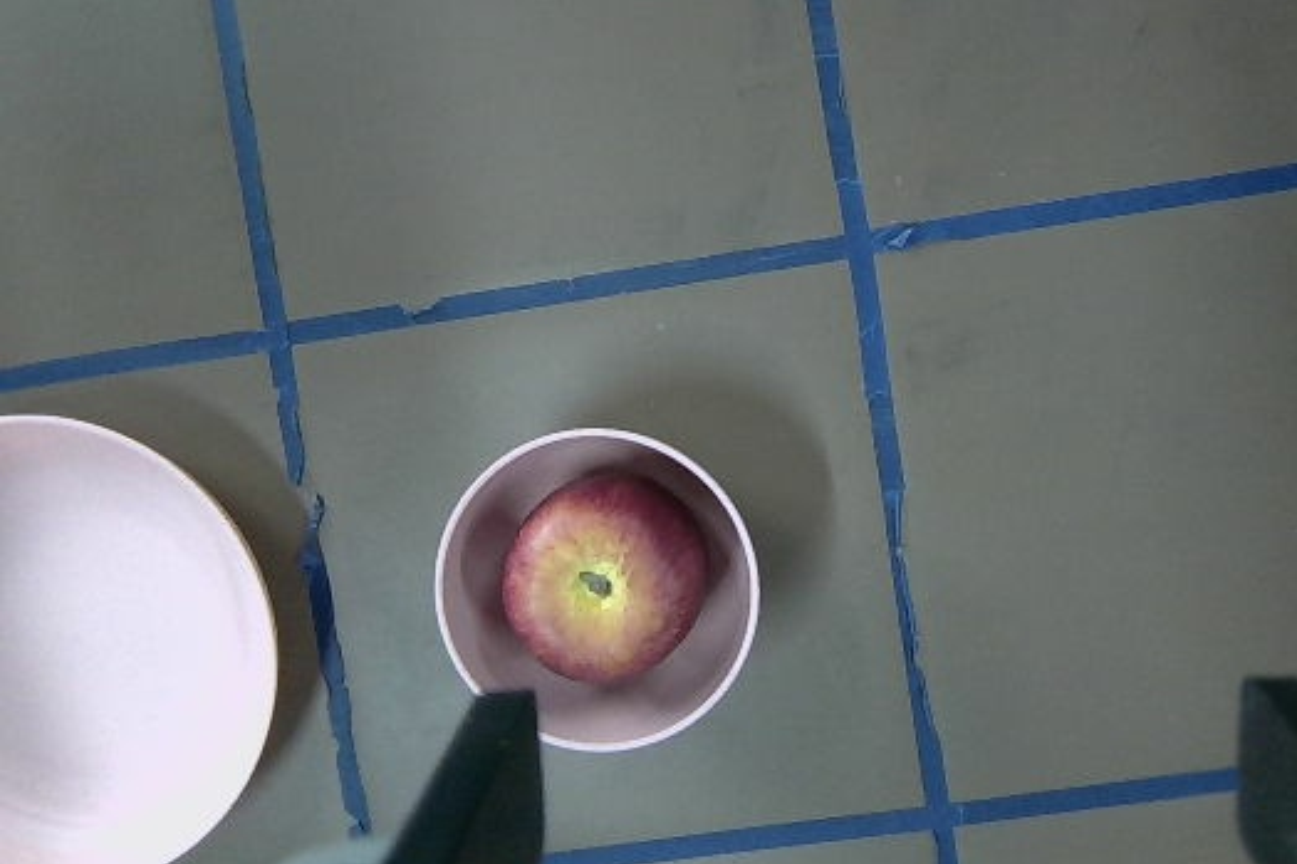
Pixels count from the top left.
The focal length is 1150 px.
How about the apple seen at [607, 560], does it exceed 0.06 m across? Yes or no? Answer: yes
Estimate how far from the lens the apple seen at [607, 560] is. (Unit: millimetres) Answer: roughly 407 mm
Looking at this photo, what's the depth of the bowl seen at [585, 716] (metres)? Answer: roughly 0.44 m
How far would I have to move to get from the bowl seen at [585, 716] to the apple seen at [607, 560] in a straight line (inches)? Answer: roughly 3 in
